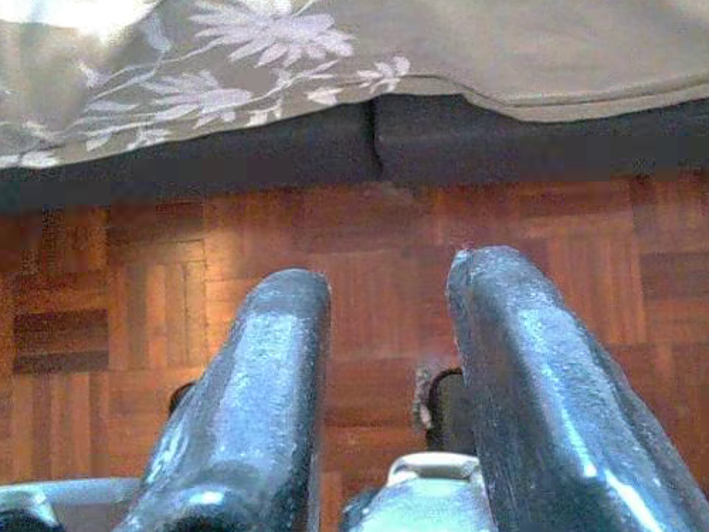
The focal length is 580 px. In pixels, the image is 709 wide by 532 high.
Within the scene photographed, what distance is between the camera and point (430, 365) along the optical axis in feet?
2.303

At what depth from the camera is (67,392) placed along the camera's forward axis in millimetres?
780

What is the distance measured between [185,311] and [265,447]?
0.731 meters

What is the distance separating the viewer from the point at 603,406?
0.194 feet

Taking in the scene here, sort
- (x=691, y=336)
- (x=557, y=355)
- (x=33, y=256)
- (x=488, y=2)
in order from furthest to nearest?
(x=33, y=256), (x=691, y=336), (x=488, y=2), (x=557, y=355)

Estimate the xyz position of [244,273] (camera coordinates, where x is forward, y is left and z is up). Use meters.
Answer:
(0.742, 0.142, -0.009)

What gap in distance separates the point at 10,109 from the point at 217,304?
1.314ft

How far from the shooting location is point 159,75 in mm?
364

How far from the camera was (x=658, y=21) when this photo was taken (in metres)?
0.320

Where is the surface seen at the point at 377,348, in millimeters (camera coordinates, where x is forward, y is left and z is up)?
(710, -29, -102)

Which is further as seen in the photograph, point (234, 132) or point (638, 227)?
point (638, 227)

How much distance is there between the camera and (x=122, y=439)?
768 millimetres

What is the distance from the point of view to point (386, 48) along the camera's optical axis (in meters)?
0.355

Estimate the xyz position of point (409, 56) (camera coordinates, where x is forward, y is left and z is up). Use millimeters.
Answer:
(364, -35, 137)

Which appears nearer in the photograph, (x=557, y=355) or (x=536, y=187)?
(x=557, y=355)

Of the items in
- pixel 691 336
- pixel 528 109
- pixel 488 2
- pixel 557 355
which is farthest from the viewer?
pixel 691 336

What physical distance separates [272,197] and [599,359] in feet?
2.264

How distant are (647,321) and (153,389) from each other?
24.82 inches

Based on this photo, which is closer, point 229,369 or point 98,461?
point 229,369

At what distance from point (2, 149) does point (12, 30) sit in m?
0.152

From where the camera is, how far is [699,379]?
66.5 centimetres

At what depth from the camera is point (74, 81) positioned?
354mm

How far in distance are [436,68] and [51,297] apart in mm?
641
